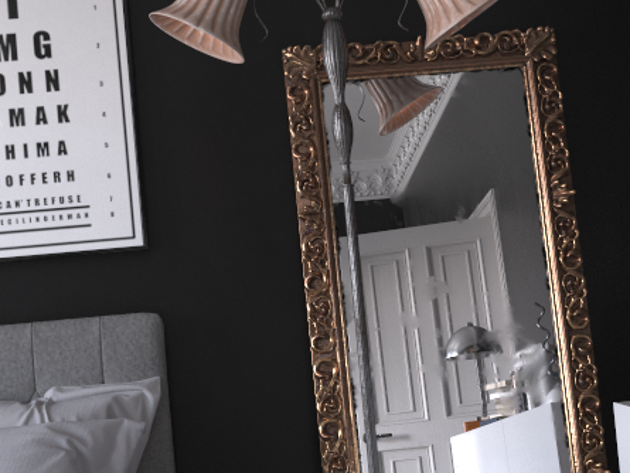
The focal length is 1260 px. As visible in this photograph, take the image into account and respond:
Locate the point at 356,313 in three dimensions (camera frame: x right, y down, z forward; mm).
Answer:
(124, 234, 3800)

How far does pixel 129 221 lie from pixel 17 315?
512 millimetres

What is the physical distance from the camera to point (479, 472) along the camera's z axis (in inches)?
170

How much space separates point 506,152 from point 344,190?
0.91 meters

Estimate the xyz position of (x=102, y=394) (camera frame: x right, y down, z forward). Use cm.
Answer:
(-71, 53, 418)

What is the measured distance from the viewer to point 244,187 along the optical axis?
176 inches

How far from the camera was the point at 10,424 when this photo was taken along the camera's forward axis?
13.1 ft

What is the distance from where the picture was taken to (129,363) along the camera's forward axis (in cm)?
424

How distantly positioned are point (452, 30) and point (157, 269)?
132 centimetres

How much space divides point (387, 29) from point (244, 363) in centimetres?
130

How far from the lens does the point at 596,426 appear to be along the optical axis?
14.3 feet

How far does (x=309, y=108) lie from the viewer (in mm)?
4450

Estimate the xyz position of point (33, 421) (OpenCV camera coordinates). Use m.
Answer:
(-0.90, 0.59, 4.01)

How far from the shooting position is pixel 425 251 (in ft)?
14.5

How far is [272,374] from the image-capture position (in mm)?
4444

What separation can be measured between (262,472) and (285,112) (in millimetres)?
1279

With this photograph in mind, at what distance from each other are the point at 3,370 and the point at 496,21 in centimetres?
213

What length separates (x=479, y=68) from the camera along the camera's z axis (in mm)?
4504
